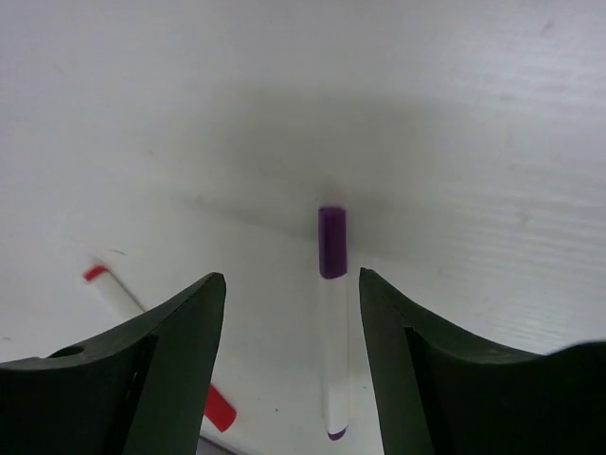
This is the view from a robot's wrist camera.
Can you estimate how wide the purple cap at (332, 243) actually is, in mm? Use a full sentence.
Edge to edge, the purple cap at (332, 243) spans 12mm.
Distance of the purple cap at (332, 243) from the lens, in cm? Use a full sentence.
The range from the camera to the purple cap at (332, 243) is 16.5cm.
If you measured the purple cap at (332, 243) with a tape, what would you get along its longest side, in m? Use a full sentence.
Measured along its longest side, the purple cap at (332, 243) is about 0.032m.
